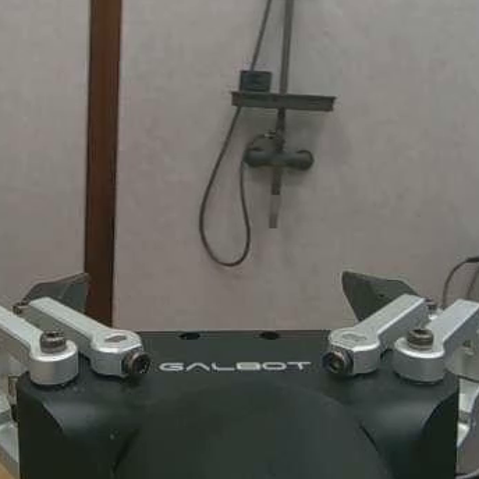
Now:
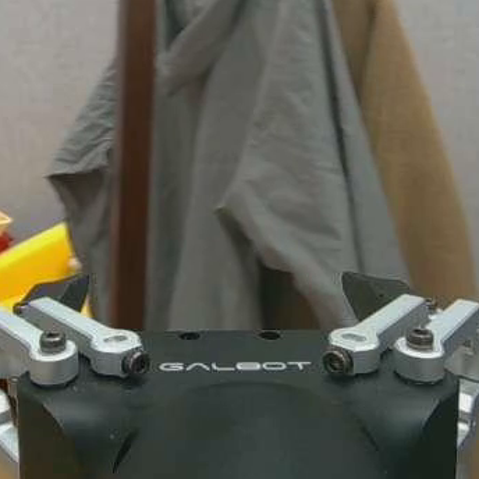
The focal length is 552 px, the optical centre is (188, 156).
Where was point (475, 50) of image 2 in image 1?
[239, 40]
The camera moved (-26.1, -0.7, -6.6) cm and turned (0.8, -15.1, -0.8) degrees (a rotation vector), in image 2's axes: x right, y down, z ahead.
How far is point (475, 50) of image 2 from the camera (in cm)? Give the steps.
Same point in image 1: (239, 40)
Lens distortion: small
Without the rotation = (239, 40) rotated by (-0.8, 15.1, 0.8) degrees = (394, 43)
Disparity in x = 394 − 475 = -81 px
Pixels from centre = 394 − 188 = 206 px
Depth = (focal length × move right − pixels from centre × move ahead) / disparity = (552 × (-26.1) − 206 × (-6.6)) / (-81) = (-14407.2 − (-1359.6)) / (-81) = -13047.6 / (-81) = 161.1 cm
